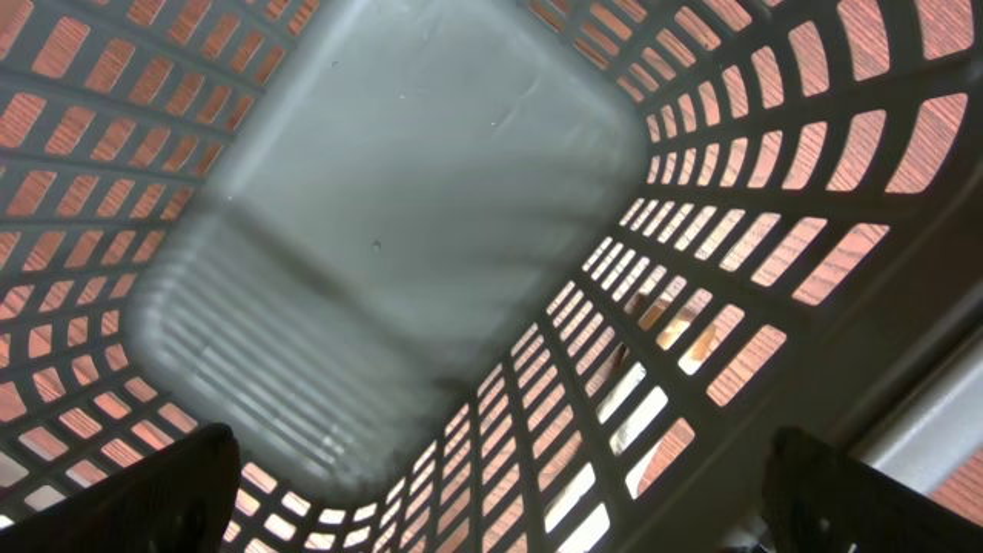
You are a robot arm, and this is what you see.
* **the grey basket located at (756, 281) offset from the jaw tips along pointing direction:** 8 cm.
* **the grey basket located at (756, 281) offset from gripper (L/R):** 9 cm right.
